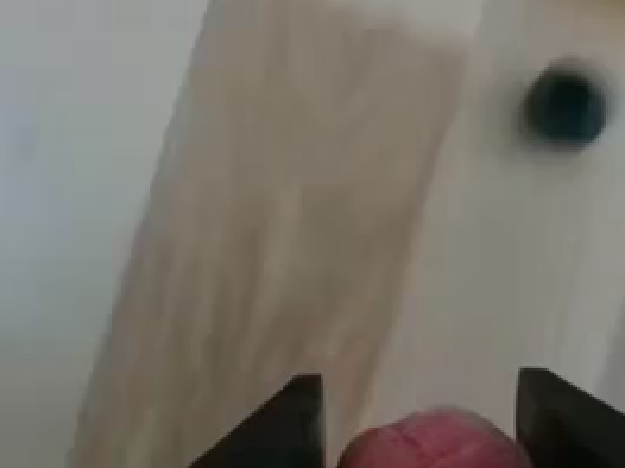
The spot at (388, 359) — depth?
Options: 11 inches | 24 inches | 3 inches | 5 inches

5 inches

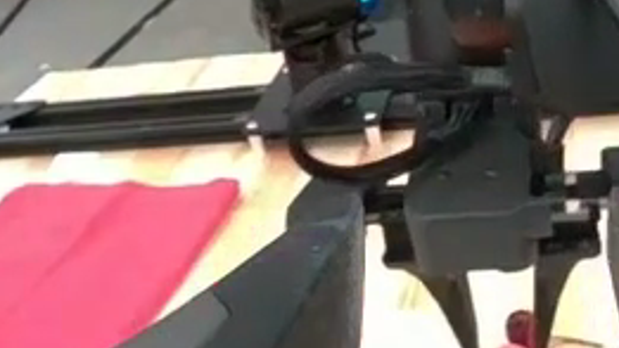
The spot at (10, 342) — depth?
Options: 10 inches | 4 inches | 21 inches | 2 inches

21 inches

